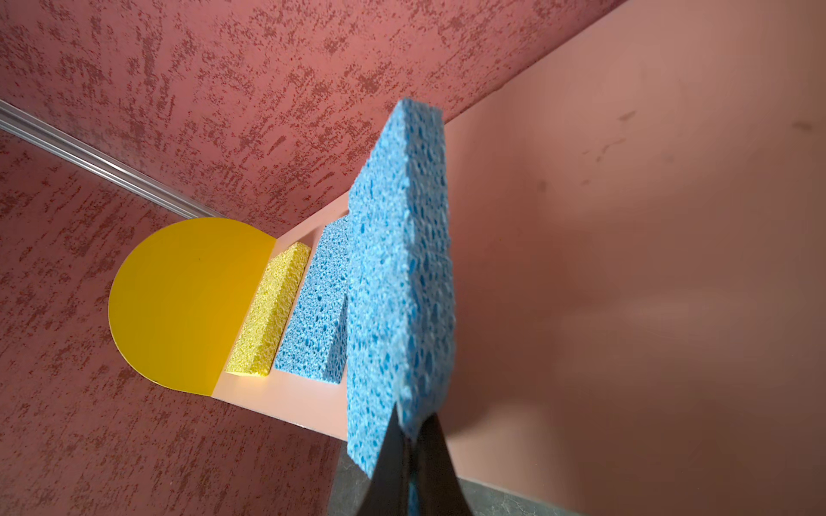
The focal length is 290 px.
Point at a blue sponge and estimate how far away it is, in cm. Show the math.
Pixel: (400, 310)
Endpoints: (401, 101), (401, 426)
Apparent size = 426 - 101 = 325 px
Real size ≈ 9.4 cm
Depth = focal length · real size / apparent size = 290 · 9.4 / 325 = 8.4 cm
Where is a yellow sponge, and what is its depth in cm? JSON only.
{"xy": [265, 321], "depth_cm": 26.7}
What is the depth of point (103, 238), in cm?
56.7
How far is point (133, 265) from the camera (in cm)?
31.1
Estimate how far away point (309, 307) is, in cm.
22.0
